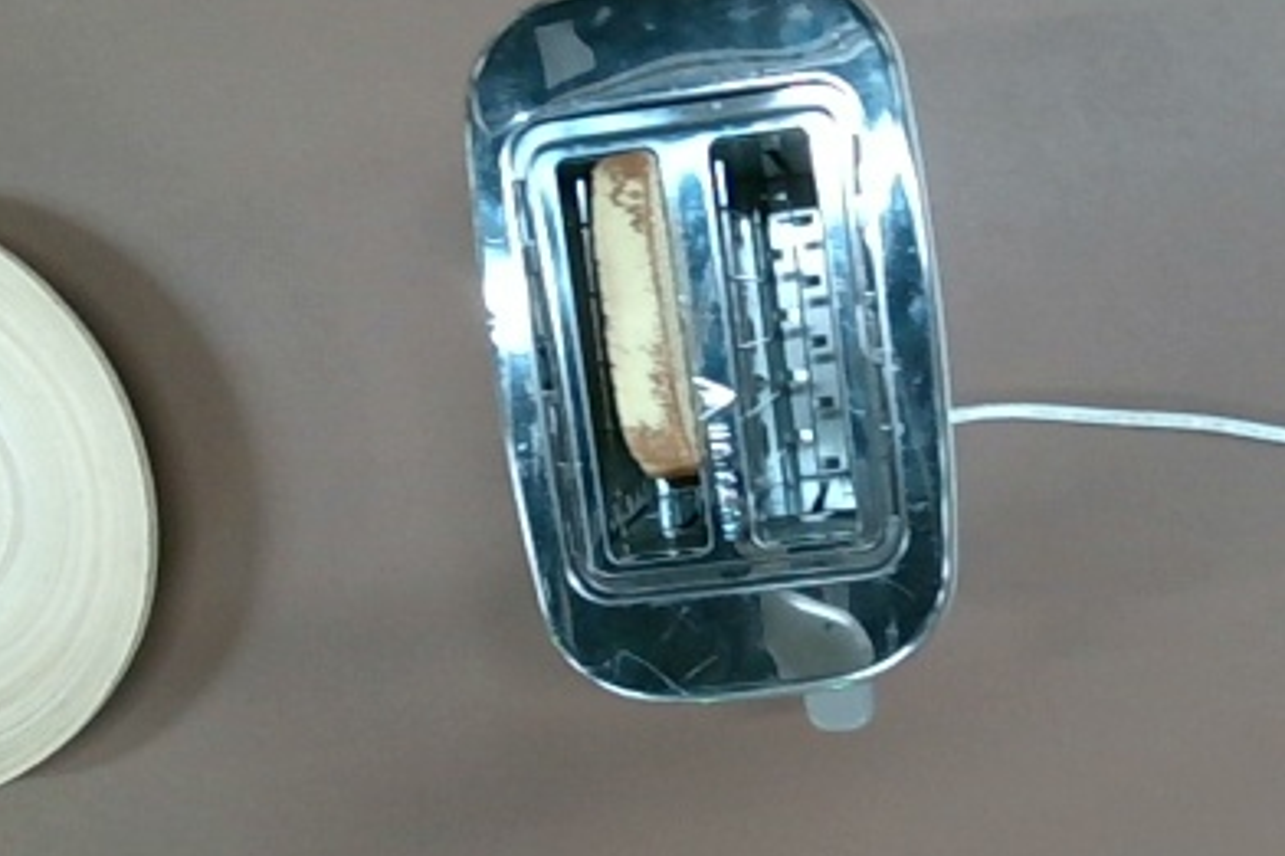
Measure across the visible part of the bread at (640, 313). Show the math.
Actual size ≈ 11.2 cm
Endpoints: (615, 154), (666, 478)
Apparent size = √((666 − 615)² + (478 − 154)²) = 328 px
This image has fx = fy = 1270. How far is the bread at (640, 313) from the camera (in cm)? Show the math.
Depth = focal length × actual size ÷ apparent size = 1270 × 11.2 ÷ 328 = 43.4 cm
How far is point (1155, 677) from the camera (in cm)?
61.8
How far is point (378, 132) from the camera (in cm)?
60.4
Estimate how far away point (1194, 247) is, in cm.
58.9
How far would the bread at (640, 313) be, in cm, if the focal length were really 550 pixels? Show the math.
Depth = focal length × actual size ÷ apparent size = 550 × 11.2 ÷ 328 = 18.8 cm
